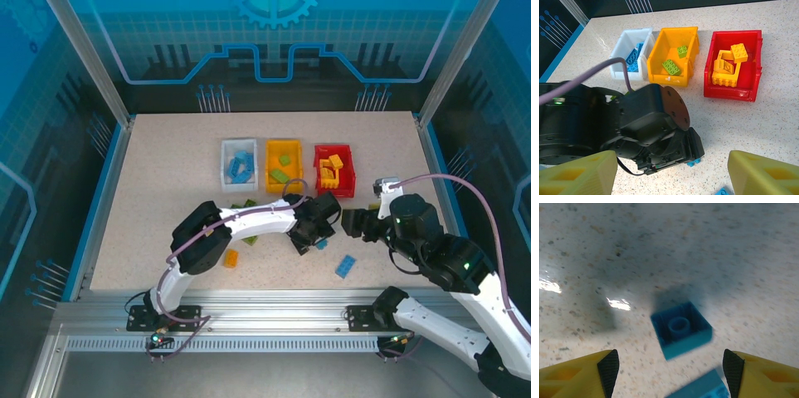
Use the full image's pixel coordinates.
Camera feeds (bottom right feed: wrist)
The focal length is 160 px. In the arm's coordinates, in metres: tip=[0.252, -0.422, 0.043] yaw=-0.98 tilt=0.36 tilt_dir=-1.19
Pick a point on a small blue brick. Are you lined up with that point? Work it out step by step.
Small blue brick: at (681, 329)
Spot straight below the gripper: (670, 357)
Offset right in the image ~ 0.011 m
Offset up in the image ~ 0.009 m
Image right, in the arm's axes = (cos(yaw), sin(yaw)) = (cos(-0.98), sin(-0.98)) = (0.557, -0.830)
Image up, in the arm's axes = (-sin(yaw), cos(yaw)) = (0.830, 0.557)
Move = offset right * image right + offset up * image up = 0.011 * (0.557, -0.830) + 0.009 * (0.830, 0.557) = (0.014, -0.004) m
Target = tip + move = (0.252, -0.422) + (0.014, -0.004) = (0.266, -0.426) m
Length of the move = sqrt(0.014**2 + (-0.004)**2) = 0.015 m
Lined up (within 0.02 m)? 0.015 < 0.02, so yes
